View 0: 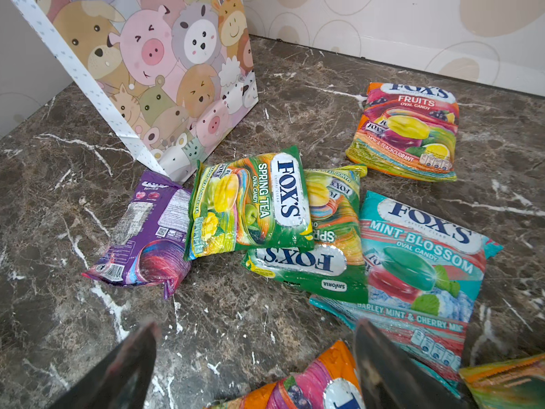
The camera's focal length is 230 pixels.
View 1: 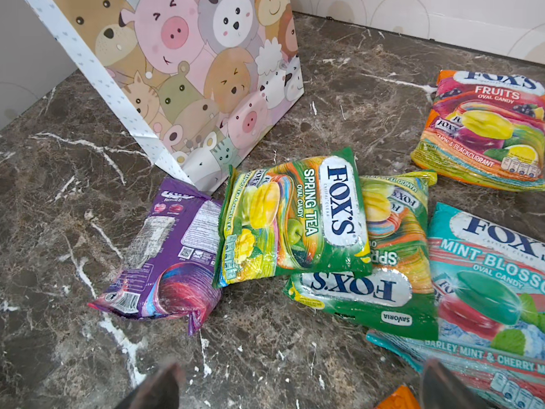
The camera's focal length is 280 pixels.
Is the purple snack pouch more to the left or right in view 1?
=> Left
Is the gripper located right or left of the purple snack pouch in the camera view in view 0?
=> Right
